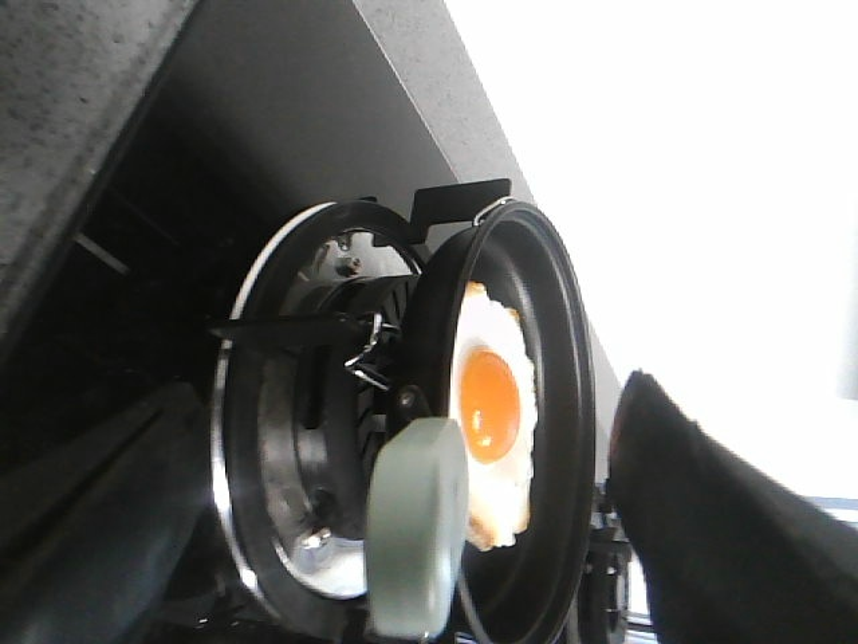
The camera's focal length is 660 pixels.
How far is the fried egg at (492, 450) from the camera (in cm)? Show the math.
True span: about 9.1 cm
Edges: (492, 301), (492, 546)
Apparent span = 546 - 301 = 245 px
Depth = focal length * true span / apparent span = 660 * 9.1 / 245 = 24.5 cm
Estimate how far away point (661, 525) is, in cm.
8.8
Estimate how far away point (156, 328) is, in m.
0.20
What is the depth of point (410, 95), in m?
0.37
